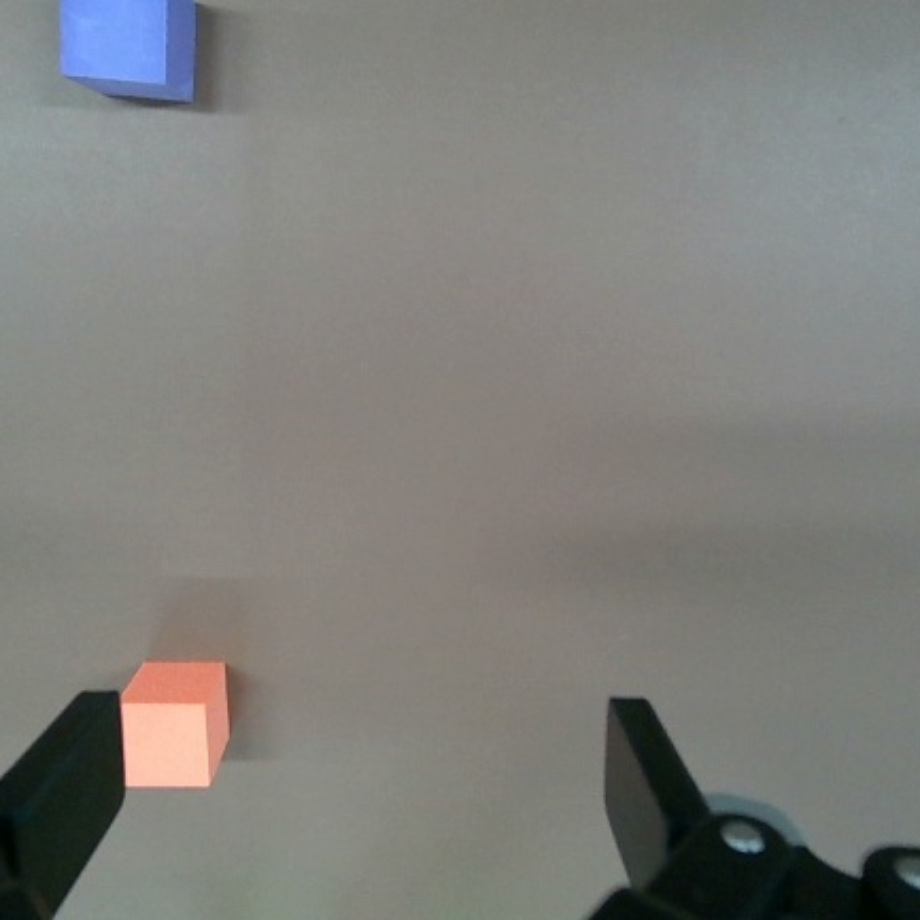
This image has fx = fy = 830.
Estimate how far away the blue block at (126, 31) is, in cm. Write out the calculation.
Actual size ≈ 7.7 cm
Edges: (60, 31), (194, 31)
Size in pixels = 194 - 60 = 134 px
Depth = focal length × actual size / size in pixels = 830 × 7.7 / 134 = 47.7 cm
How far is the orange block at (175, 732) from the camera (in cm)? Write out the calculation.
Actual size ≈ 8.4 cm
Edges: (175, 661), (175, 787)
Size in pixels = 787 - 661 = 126 px
Depth = focal length × actual size / size in pixels = 830 × 8.4 / 126 = 55.3 cm
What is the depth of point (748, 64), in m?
0.525
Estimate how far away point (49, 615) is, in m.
0.590
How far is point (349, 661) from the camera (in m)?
0.602
